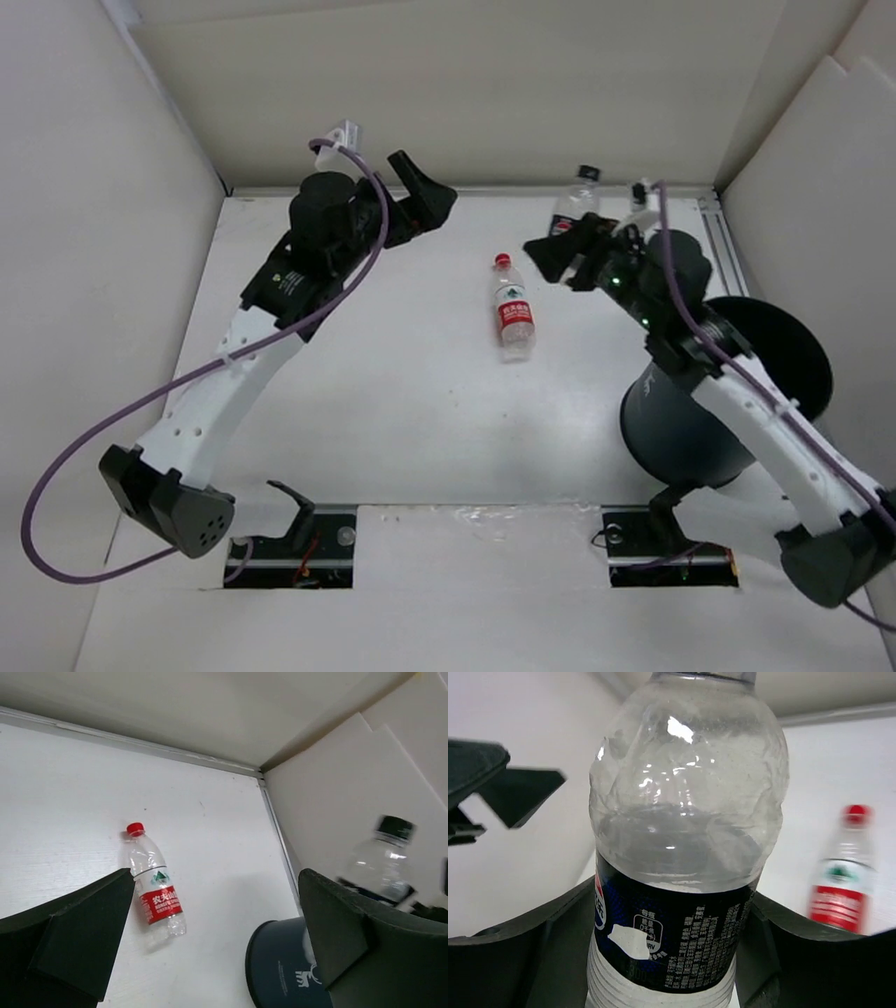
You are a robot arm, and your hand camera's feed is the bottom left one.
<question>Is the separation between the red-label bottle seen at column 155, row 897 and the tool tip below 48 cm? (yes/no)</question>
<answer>yes</answer>
